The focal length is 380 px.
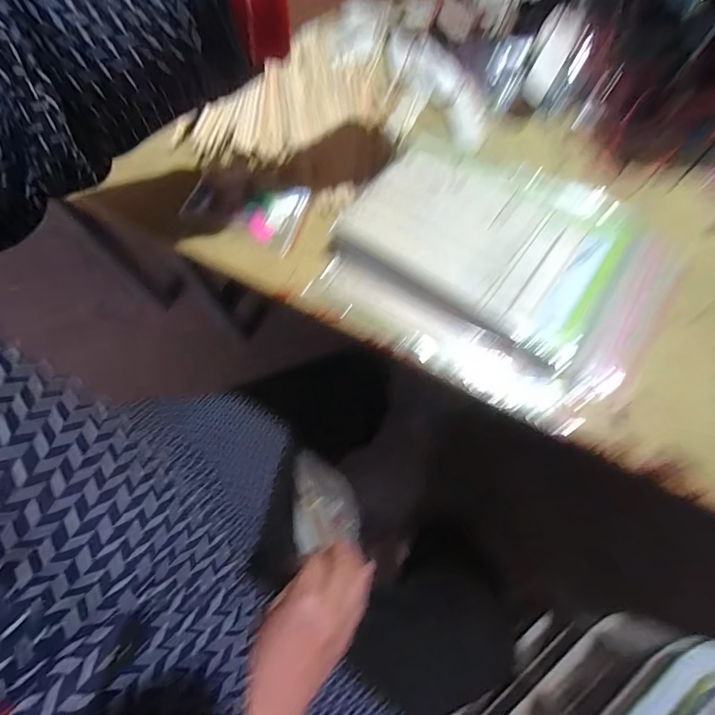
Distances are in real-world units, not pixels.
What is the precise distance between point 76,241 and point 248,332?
0.443m

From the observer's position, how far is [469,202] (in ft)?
1.104

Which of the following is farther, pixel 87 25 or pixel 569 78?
pixel 569 78

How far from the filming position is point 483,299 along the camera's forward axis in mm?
301

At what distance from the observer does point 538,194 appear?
342 mm

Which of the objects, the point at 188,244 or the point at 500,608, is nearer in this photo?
the point at 188,244

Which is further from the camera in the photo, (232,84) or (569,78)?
(569,78)

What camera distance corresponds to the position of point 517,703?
0.407m

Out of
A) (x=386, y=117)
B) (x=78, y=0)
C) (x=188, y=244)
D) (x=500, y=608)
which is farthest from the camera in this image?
(x=500, y=608)

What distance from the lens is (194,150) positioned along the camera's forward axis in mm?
404

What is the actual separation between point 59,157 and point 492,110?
1.298 ft

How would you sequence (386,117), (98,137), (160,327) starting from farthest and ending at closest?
1. (160,327)
2. (386,117)
3. (98,137)

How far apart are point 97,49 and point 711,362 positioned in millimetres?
485

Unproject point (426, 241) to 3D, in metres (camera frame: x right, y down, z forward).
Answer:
(0.058, -0.097, 0.323)

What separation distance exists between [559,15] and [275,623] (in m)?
0.610

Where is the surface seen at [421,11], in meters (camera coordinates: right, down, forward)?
(0.072, -0.390, 0.433)

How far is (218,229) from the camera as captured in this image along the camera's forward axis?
0.362 meters

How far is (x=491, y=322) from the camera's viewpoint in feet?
0.983

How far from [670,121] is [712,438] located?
27.2 cm

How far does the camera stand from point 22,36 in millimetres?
222

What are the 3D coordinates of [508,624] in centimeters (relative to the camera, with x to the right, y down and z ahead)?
(21.5, 38.0, 54.5)

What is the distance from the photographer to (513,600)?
1.867 ft

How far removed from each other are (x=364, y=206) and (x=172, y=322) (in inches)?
34.04
